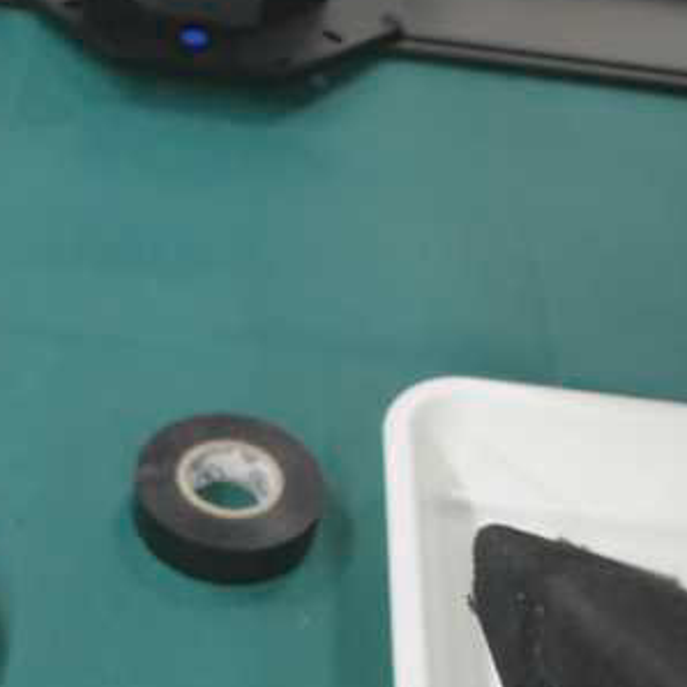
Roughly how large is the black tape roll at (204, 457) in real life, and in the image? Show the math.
Real span ≈ 6.2 cm
Edges: (137, 499), (323, 499)
Span in pixels = 323 - 137 = 186 px
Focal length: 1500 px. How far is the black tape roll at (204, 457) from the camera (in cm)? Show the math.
Distance from the camera = focal length × real span / span in pixels = 1500 × 6.2 / 186 = 50.0 cm
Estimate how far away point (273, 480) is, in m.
0.508
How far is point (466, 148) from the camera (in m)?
0.710
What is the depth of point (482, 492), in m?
0.536
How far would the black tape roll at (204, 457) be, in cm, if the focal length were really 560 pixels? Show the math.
Distance from the camera = focal length × real span / span in pixels = 560 × 6.2 / 186 = 18.7 cm
